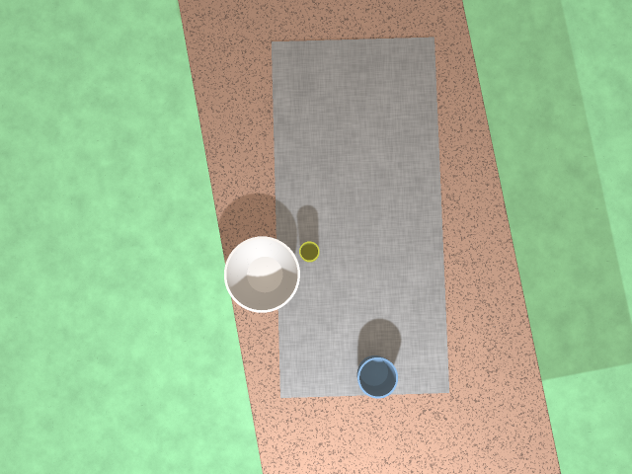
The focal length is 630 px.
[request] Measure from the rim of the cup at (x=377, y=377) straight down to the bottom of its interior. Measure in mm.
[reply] 74
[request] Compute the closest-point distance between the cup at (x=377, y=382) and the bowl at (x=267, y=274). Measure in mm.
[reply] 172
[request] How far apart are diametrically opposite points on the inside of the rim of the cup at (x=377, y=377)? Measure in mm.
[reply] 65
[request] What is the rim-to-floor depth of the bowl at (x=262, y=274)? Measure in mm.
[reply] 64
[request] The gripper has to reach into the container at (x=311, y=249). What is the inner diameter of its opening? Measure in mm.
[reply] 32
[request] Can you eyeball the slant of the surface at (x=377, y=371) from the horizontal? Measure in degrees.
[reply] 0
